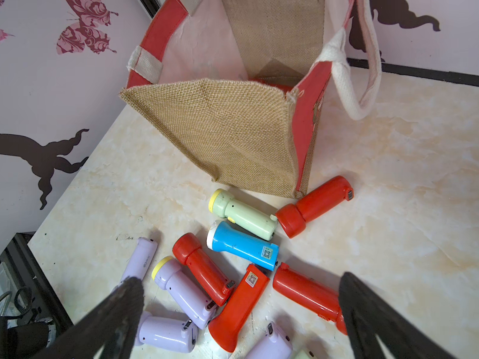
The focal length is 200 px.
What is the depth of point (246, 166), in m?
0.339
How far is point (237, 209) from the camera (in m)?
0.345
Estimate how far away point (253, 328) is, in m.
0.310
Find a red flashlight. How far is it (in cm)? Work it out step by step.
Position in the image: (189, 252)
Edges: (179, 239), (228, 297)
Size in the image = √((228 - 179)² + (297 - 239)²) = 76 px
Actual size ≈ 12.2 cm
Distance from the camera = focal length · actual size / size in the image = 200 · 12.2 / 76 = 32.1 cm
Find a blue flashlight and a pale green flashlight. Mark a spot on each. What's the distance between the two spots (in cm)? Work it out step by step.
Blue flashlight: at (227, 240), depth ≈ 33.0 cm
Pale green flashlight: at (224, 206), depth ≈ 35.0 cm
Gap across the image ≈ 4.9 cm
Depth gap = 35.0 - 33.0 = 2.0 cm
Straight-line distance = √(gap across the image² + depth gap²) = √(4.9² + 2.0²) = 5.3 cm
